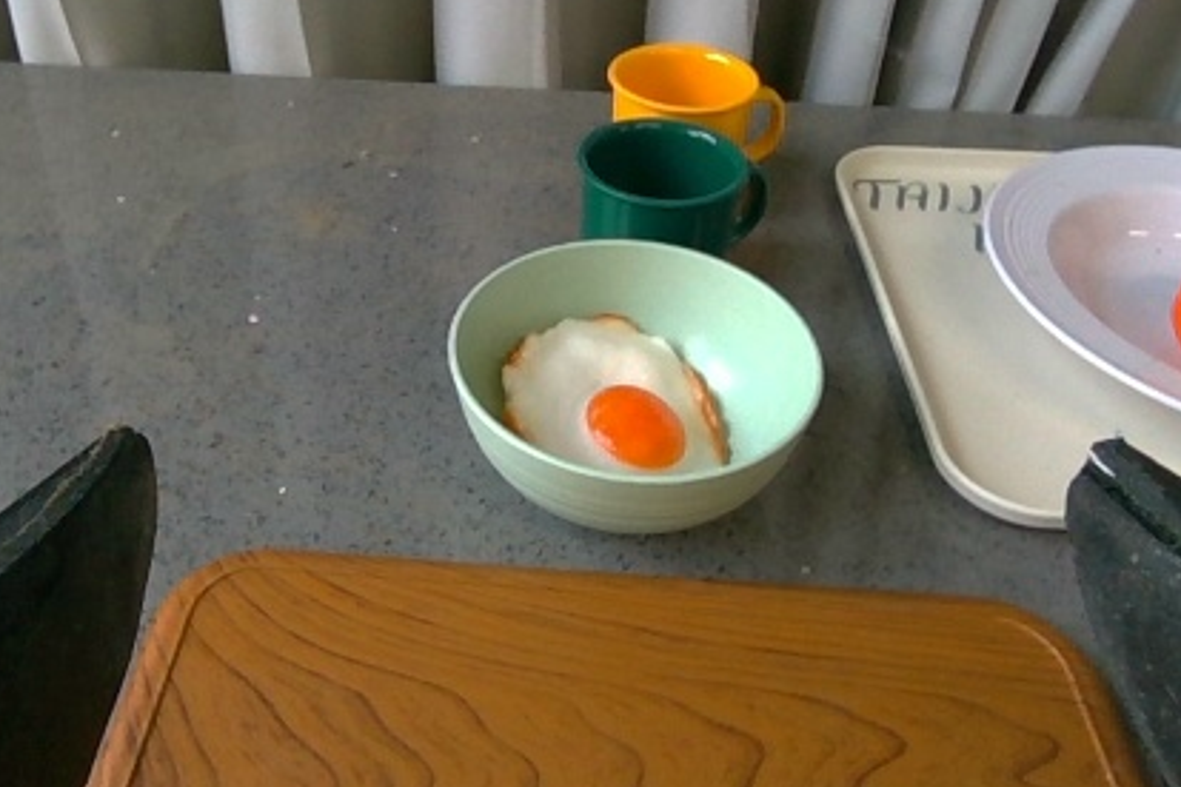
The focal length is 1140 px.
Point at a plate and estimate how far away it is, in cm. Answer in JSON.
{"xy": [1093, 229], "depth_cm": 55.4}
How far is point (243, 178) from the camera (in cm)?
60.5
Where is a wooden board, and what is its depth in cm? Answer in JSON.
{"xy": [340, 725], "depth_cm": 32.1}
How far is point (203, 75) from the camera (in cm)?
70.8
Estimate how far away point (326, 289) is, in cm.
52.3
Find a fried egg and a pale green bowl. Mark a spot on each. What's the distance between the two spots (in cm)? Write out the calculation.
Fried egg: pixel (600, 392), depth ≈ 42.3 cm
Pale green bowl: pixel (745, 340), depth ≈ 43.6 cm
Offset across the image ≈ 6.0 cm
Depth offset = 43.6 − 42.3 = 1.3 cm
Distance = √(offset across the image² + depth offset²) = √(6.0² + 1.3²) = 6.1 cm
